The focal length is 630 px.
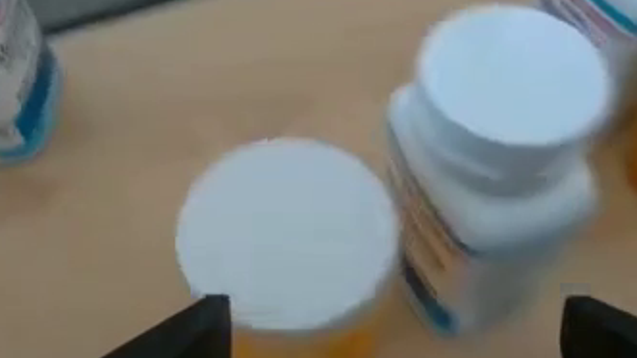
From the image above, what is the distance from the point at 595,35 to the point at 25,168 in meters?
0.190

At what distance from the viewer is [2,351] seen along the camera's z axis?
0.595ft

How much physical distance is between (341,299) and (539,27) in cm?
7.2

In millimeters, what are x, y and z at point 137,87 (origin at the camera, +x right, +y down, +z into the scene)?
(-67, -34, 238)

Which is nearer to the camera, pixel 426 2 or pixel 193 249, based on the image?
pixel 193 249

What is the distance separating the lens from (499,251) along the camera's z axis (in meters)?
0.137

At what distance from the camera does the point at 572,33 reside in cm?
13.2

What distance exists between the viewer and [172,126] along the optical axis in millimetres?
228

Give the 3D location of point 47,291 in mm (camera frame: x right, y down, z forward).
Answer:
(-83, 35, 192)

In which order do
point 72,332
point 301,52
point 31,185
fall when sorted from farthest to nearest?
1. point 301,52
2. point 31,185
3. point 72,332

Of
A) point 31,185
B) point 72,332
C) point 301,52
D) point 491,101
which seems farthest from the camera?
point 301,52

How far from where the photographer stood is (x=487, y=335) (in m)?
0.179

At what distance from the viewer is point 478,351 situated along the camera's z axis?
6.96 inches

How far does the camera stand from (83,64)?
0.246 metres

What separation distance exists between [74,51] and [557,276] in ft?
0.647

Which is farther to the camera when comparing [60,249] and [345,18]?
[345,18]

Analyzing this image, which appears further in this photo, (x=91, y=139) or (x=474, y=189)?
(x=91, y=139)

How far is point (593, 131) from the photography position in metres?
0.121

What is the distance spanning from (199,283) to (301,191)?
2.8 cm

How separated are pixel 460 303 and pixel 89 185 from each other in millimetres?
129

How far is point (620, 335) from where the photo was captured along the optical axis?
0.084m

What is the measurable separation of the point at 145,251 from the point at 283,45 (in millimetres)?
100

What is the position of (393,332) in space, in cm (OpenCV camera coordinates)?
(2.2, 4.5, 18.1)
